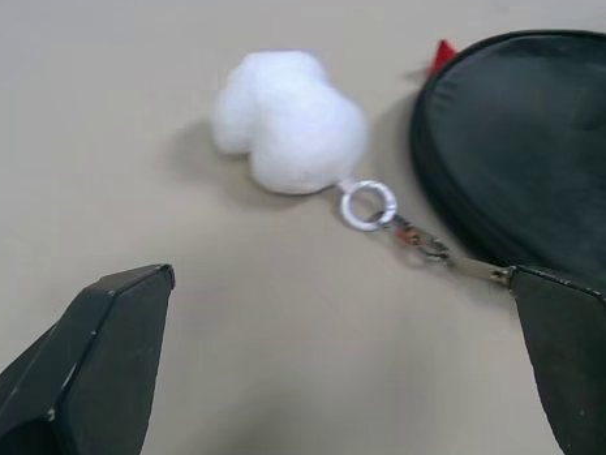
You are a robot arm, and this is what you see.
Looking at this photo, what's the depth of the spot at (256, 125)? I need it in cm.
19.4

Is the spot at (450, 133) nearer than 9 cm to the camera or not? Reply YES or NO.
NO

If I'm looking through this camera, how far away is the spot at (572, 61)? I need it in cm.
25.4

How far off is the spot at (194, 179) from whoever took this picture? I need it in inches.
8.7

